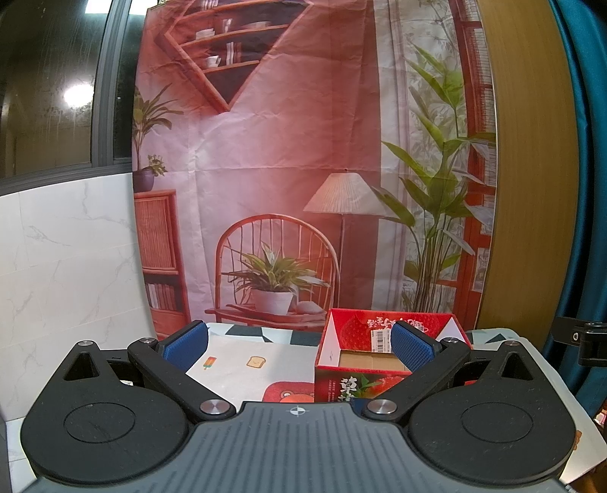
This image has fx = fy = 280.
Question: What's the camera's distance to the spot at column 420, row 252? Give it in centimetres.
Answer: 79.3 centimetres

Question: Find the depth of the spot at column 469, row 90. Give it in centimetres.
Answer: 61.7 centimetres

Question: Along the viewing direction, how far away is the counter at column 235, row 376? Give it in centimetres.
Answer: 58.8 centimetres

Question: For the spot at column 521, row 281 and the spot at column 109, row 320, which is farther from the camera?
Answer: the spot at column 109, row 320

